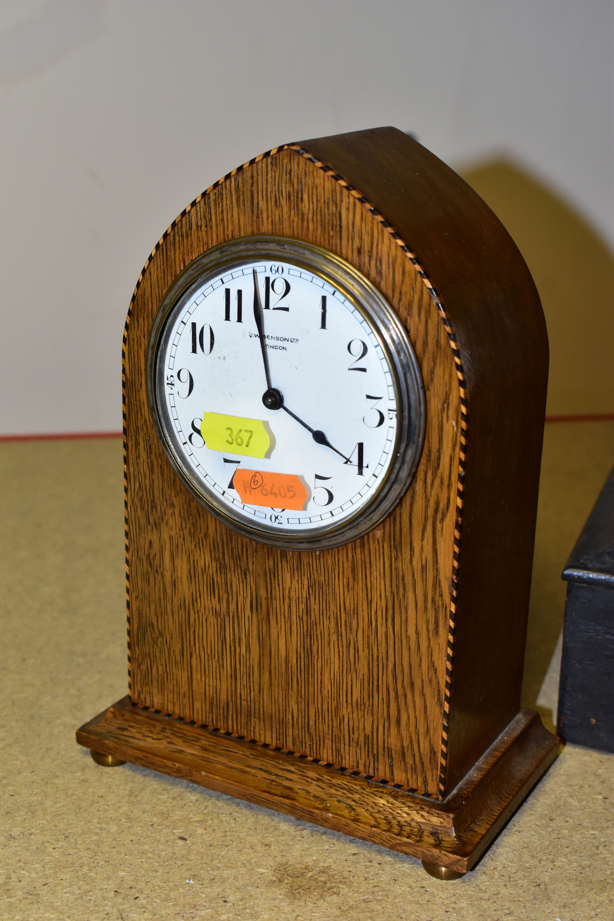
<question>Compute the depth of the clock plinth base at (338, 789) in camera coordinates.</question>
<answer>487 mm.</answer>
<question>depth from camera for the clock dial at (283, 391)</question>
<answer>461 mm.</answer>
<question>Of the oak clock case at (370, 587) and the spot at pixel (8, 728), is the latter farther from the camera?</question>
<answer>Yes.</answer>
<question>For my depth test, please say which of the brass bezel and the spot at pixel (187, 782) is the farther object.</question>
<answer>The spot at pixel (187, 782).</answer>
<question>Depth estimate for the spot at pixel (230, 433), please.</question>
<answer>474 mm.</answer>
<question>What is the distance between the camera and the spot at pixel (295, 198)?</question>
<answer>446 mm.</answer>
